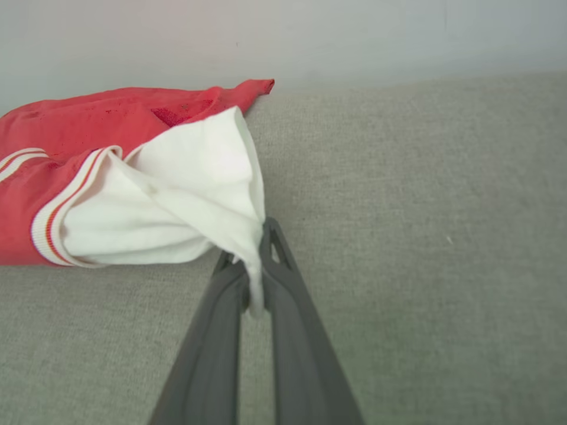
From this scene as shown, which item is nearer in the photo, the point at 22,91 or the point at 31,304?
the point at 31,304

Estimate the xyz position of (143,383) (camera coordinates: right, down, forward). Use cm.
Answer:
(-6.8, 8.4, 13.3)

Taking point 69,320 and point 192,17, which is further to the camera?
point 192,17

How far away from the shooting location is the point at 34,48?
343mm

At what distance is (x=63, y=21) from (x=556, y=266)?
20.05 inches

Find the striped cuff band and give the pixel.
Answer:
(54, 229)

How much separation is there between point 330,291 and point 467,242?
75mm

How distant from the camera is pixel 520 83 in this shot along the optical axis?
0.22m

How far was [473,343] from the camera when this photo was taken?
13.4cm

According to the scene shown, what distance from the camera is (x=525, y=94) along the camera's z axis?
0.21 metres

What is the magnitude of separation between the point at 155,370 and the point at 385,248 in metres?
0.13

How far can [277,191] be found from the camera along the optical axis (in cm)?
18.2

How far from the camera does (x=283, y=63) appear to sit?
374 millimetres

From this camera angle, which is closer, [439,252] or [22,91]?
[439,252]

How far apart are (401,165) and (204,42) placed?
11.79 inches

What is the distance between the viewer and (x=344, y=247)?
0.16m

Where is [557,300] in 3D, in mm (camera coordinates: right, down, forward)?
(127, 41, 140)

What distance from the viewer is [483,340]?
5.29 inches
